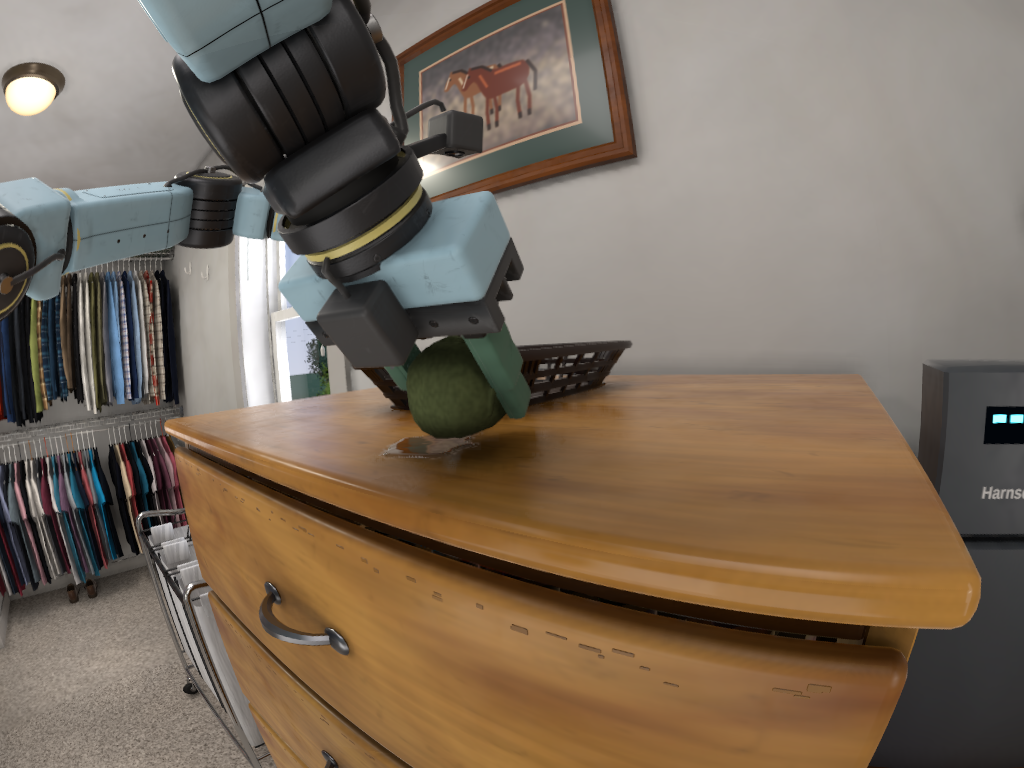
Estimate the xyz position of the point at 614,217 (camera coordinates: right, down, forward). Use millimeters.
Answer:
(172, -279, 758)

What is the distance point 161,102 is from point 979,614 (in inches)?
101.47

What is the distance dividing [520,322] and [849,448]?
2.372ft

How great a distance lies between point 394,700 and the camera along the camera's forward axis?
257 millimetres

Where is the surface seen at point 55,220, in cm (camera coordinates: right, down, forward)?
(-38.9, -13.9, 25.9)

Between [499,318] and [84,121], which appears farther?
[84,121]

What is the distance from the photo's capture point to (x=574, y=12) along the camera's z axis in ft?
2.379

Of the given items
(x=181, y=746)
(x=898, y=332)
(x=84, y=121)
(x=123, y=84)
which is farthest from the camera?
(x=84, y=121)

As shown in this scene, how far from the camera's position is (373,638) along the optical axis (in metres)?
0.257

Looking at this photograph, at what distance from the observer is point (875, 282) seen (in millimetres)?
524

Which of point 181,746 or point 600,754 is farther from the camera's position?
point 181,746

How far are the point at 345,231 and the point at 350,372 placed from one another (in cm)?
115.3

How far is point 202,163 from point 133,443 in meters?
1.673

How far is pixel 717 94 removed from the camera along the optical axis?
24.24 inches

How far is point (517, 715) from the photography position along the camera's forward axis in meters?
0.191

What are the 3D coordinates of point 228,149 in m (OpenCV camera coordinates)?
(-0.099, -0.082, 0.133)

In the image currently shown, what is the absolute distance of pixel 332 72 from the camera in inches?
5.38

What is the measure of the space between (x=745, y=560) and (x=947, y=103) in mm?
768

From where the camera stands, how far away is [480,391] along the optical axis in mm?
262

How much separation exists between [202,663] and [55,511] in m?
1.590

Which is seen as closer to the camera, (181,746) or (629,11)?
(629,11)

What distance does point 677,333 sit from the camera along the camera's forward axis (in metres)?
0.720

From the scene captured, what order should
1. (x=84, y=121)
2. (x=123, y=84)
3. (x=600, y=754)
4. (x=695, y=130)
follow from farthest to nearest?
1. (x=84, y=121)
2. (x=123, y=84)
3. (x=695, y=130)
4. (x=600, y=754)
